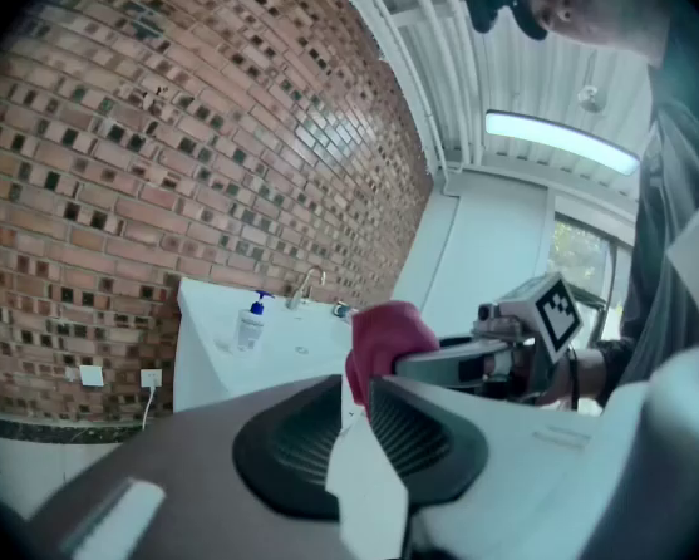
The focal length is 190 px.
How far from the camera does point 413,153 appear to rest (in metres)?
1.51

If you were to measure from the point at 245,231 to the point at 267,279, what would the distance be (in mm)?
243

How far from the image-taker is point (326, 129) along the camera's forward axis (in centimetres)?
79.4

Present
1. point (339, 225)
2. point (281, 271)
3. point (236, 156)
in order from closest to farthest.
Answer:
1. point (236, 156)
2. point (281, 271)
3. point (339, 225)

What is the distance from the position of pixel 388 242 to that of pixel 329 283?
74.4 centimetres

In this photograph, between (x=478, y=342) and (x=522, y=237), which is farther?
(x=522, y=237)

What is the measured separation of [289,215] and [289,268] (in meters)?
0.26

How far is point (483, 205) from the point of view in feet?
5.88

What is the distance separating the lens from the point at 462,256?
5.930ft

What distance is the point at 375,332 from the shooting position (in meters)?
0.17

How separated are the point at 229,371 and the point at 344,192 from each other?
100.9 centimetres

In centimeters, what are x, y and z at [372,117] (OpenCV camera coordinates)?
(13.3, -102.2, 97.8)

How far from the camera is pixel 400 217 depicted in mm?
1691

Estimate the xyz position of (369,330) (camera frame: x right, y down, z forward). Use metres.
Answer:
(0.018, 0.047, 0.170)

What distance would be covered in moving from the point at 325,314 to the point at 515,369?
1.08 m

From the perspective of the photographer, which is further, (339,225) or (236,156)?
(339,225)

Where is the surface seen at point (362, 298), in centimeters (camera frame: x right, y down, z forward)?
(10.6, 15.4, 159.4)

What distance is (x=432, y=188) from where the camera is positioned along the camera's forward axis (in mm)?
2138

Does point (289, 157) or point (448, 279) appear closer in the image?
point (289, 157)

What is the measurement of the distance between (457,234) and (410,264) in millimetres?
619

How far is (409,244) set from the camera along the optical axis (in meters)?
2.06

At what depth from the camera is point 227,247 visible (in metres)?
0.66

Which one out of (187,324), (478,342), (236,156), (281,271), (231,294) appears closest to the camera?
(478,342)
